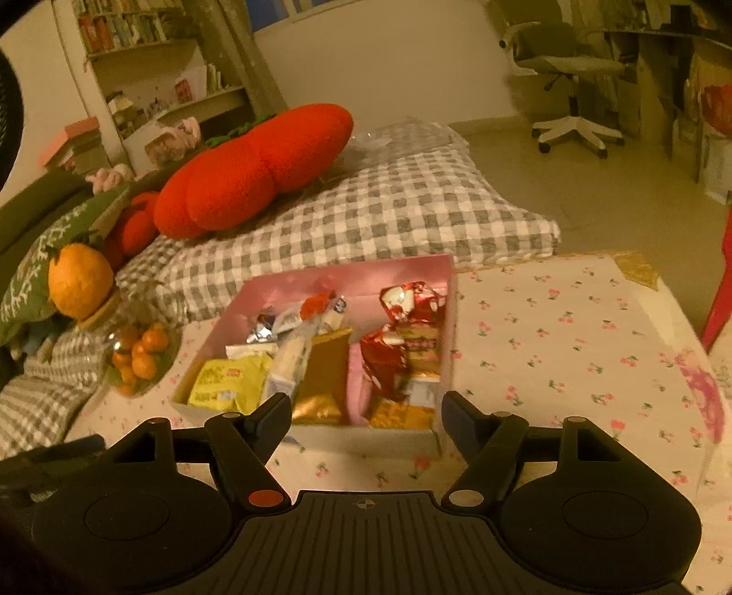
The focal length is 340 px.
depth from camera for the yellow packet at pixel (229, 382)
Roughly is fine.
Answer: 28 cm
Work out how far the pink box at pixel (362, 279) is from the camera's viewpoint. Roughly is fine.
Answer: 38 cm
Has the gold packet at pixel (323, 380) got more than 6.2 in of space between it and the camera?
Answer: yep
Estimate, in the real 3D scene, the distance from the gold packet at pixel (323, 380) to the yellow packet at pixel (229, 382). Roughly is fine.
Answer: 9 cm
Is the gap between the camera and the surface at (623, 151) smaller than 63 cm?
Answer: nope
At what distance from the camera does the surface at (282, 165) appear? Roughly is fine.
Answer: 41 cm
